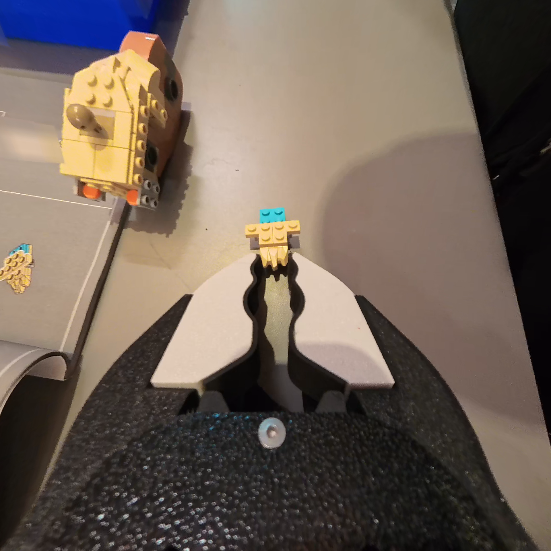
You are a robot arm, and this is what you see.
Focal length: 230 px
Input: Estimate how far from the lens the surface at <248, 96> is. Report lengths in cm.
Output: 17.8 cm
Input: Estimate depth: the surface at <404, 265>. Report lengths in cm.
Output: 15.0 cm
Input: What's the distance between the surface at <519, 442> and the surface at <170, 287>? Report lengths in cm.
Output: 21.8 cm
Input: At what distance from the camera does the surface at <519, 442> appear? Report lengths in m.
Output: 0.128 m
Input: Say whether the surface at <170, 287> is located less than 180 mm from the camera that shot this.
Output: yep
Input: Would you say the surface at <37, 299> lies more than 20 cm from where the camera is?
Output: nope
